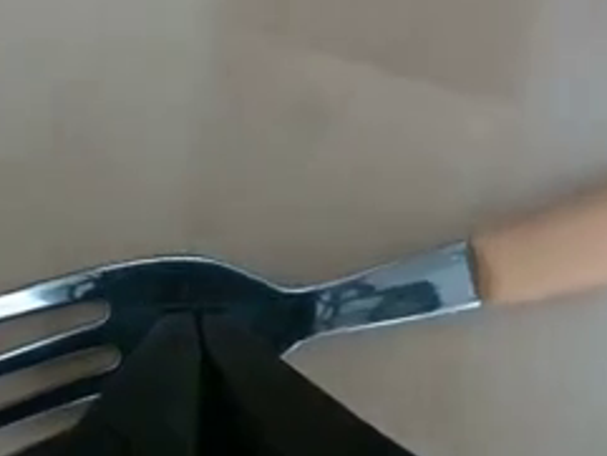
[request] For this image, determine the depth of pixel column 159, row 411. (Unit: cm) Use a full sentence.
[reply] Pixel column 159, row 411 is at a depth of 7.5 cm.
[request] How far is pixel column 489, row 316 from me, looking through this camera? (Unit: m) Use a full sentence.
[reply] Seen from the camera, pixel column 489, row 316 lies at a depth of 0.128 m.
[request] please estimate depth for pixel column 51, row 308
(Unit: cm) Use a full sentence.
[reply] The depth of pixel column 51, row 308 is 10.9 cm.
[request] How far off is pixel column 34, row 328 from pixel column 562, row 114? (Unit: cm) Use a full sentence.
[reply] Taking depth into account, pixel column 562, row 114 and pixel column 34, row 328 are 8.1 cm apart.
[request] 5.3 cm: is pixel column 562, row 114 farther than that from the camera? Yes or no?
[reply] yes
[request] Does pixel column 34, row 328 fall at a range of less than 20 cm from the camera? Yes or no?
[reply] yes
